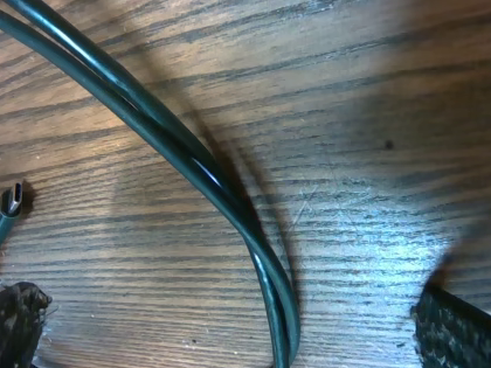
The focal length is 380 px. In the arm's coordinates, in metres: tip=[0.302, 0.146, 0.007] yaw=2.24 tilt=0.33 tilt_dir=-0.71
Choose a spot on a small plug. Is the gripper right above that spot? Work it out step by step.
Small plug: at (14, 202)
Going straight down, the gripper lands at: (249, 272)
Offset right in the image ≈ -0.084 m
Offset up in the image ≈ 0.004 m
Image right, in the arm's axes = (cos(yaw), sin(yaw)) = (cos(2.24), sin(2.24)) = (-0.620, 0.784)
Image up, in the arm's axes = (-sin(yaw), cos(yaw)) = (-0.784, -0.620)
Move = offset right × image right + offset up × image up = -0.084 × (-0.620, 0.784) + 0.004 × (-0.784, -0.620) = (0.049, -0.068) m
New position = tip + move = (0.302, 0.146) + (0.049, -0.068) = (0.351, 0.078) m
Length of the move = √(0.049² + (-0.068)²) = 0.084 m
Lined up (within 0.02 m)? 0.084 ≥ 0.02, so no
